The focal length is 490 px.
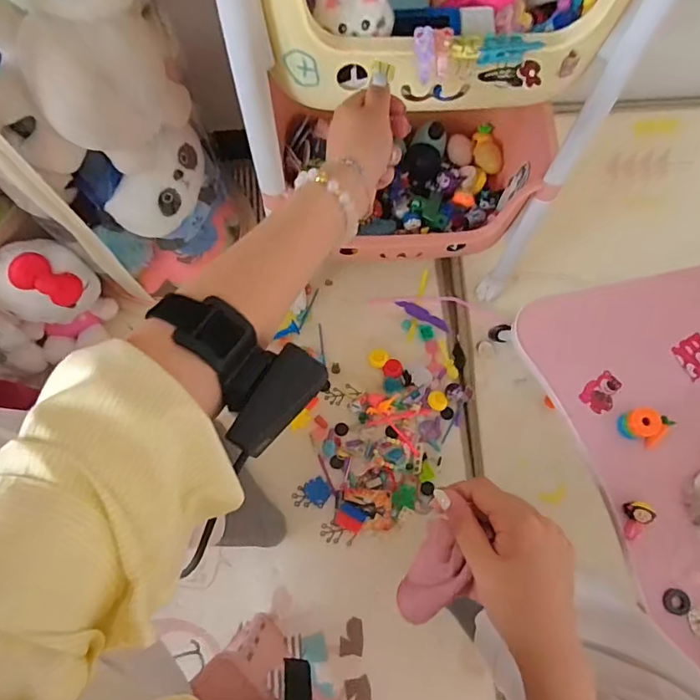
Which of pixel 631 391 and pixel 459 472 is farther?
pixel 459 472

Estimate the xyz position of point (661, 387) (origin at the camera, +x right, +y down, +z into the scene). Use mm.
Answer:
(342, 43, 534)

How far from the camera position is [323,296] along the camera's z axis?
0.86m

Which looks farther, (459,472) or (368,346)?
(368,346)

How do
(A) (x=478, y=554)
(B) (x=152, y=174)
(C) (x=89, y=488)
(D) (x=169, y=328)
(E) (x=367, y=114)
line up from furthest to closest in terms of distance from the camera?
(B) (x=152, y=174) → (E) (x=367, y=114) → (A) (x=478, y=554) → (D) (x=169, y=328) → (C) (x=89, y=488)

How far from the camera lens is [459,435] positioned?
2.544 feet

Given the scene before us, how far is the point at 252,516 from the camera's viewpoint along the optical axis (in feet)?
2.19

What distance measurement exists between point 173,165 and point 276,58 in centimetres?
20.5

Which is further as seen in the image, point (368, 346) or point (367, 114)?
point (368, 346)

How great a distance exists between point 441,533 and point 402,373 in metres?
0.46

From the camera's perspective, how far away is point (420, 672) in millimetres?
646

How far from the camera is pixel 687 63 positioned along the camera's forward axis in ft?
2.66

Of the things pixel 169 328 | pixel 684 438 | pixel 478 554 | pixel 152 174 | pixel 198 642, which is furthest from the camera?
pixel 198 642

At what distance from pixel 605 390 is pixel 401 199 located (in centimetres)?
40.2

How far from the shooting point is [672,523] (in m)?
0.48

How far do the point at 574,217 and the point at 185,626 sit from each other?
97.3 cm

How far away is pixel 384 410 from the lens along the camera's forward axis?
77.8 centimetres

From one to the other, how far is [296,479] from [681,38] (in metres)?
0.90

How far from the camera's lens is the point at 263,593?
70.9 cm

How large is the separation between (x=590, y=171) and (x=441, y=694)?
2.922ft

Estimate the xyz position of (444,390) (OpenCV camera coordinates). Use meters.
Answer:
(0.152, 0.067, 0.786)

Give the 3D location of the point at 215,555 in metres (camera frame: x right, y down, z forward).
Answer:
(-0.199, 0.306, 0.713)

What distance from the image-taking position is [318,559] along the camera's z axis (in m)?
0.72
